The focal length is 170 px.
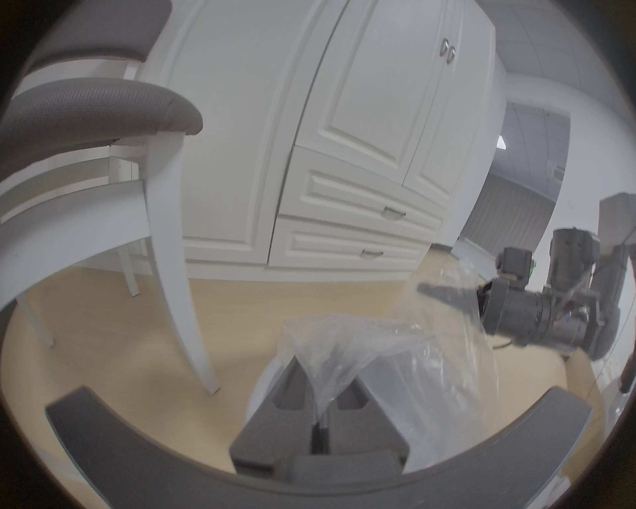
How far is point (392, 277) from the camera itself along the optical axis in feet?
2.792

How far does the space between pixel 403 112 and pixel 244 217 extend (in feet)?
1.878

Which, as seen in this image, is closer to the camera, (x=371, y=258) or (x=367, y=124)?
(x=367, y=124)

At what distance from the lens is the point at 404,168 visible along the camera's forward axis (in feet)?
1.679

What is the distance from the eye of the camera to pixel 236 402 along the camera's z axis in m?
0.255

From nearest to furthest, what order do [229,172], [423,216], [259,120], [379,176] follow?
[259,120] → [229,172] → [379,176] → [423,216]

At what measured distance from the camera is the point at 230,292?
0.505m

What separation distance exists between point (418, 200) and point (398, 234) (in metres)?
0.155

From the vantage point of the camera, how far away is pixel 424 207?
2.039ft

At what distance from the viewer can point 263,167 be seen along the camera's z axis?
0.383m

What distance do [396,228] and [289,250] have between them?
41.7 cm

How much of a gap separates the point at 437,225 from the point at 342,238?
1.709 feet

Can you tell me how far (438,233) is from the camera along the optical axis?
749 mm

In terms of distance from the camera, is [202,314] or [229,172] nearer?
[229,172]

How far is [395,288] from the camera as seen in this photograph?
0.810 meters

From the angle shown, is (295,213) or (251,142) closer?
(251,142)

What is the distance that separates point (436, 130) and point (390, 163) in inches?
10.11

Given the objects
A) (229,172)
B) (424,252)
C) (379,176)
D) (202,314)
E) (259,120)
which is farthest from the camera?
(424,252)

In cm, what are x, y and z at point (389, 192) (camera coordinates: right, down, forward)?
(23.7, -20.9, 52.6)

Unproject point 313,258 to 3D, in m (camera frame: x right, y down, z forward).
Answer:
(-0.013, 0.011, 0.595)

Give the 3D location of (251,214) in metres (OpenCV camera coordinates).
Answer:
(-0.178, -0.111, 0.439)

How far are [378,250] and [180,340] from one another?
674 mm

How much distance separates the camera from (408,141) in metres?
0.458
